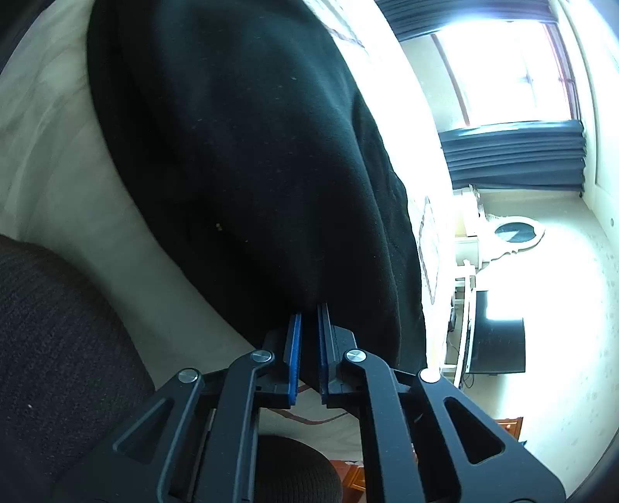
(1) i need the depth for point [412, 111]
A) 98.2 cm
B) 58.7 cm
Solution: B)
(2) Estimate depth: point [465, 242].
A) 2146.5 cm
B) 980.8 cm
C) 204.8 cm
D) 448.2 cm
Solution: C)
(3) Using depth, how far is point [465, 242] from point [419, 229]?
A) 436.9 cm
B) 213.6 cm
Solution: B)
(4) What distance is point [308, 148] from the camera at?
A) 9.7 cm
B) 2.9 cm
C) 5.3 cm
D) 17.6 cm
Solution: A)
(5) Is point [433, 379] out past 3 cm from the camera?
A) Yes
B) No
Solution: A)
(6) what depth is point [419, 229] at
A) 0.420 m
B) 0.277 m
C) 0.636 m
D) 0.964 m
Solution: A)
